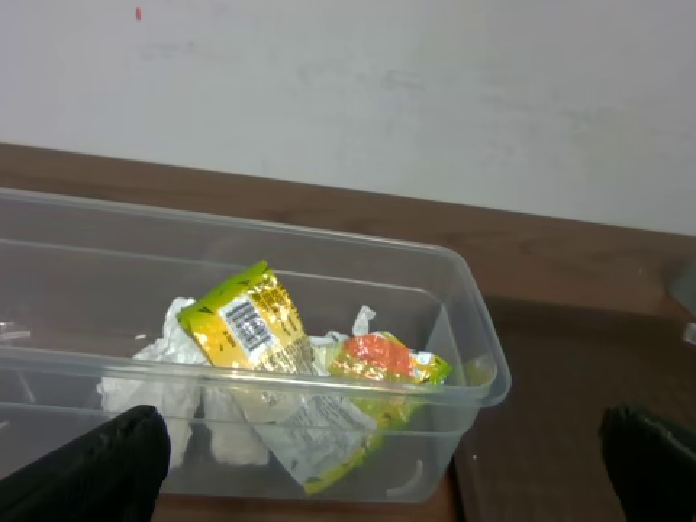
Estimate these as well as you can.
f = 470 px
### I need to know: is the spot at pixel column 625, row 102 over 230 mm from the camera?
Yes

### I need to know: is the tub near column 2, row 355 over 300 mm from the camera?
No

### I need to know: is the spot at pixel column 540, row 44 over 700 mm from the camera?
No

### I need to know: is the spot at pixel column 89, row 51 over 300 mm from the camera?
Yes

### I need to know: is the spot at pixel column 637, row 102 over 260 mm from the camera?
Yes

### I need to know: is the spot at pixel column 369, row 80 over 1000 mm from the camera?
No

